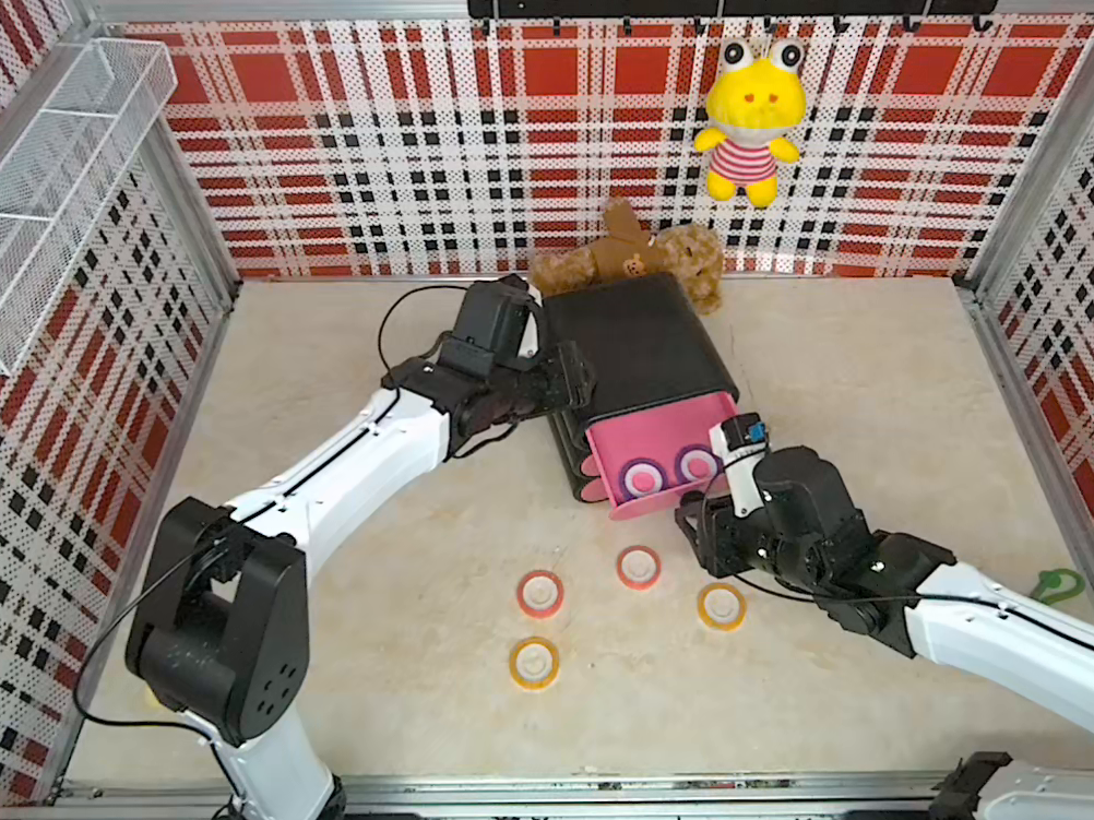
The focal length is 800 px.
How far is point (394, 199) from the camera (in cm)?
118.4
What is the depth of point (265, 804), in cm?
58.9
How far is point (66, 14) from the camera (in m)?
0.90
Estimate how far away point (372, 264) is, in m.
1.28
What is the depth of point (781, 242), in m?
1.26
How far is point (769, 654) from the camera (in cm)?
88.5
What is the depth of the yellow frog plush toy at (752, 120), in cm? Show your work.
Edge pixels: (707, 115), (798, 126)
Physical size ~ 10.8 cm
Size in the image = sqrt((798 - 707)**2 + (126 - 115)**2) = 92 px
Distance = focal length * physical size / size in the image = 800 * 10.8 / 92 = 93.9 cm
